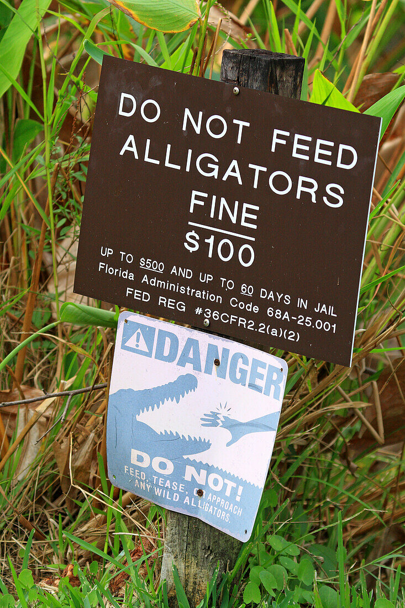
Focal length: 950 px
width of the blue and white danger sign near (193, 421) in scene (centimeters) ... 33
